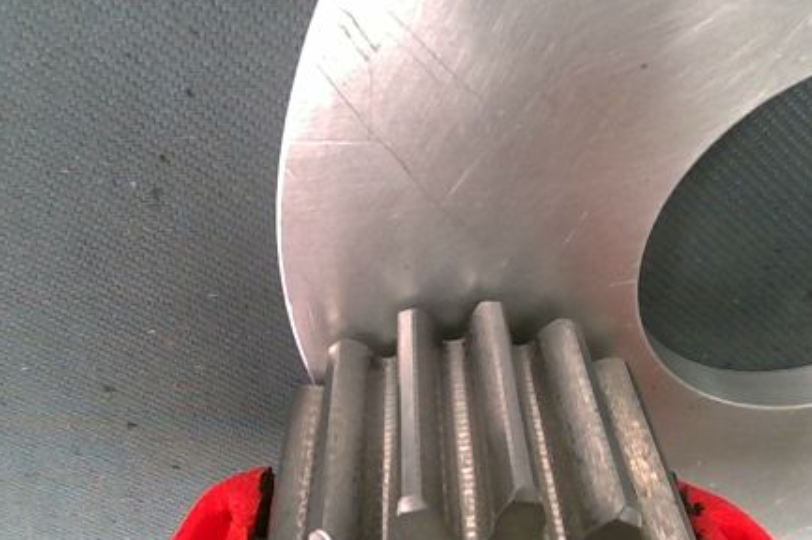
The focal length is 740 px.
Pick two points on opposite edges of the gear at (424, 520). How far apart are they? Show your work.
Actual size: about 4.3 cm
Endpoints: (270, 520), (687, 520)
Apparent size = 687 - 270 = 417 px
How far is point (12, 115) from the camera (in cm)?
8.3
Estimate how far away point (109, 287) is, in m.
0.097
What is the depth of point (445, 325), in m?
0.092
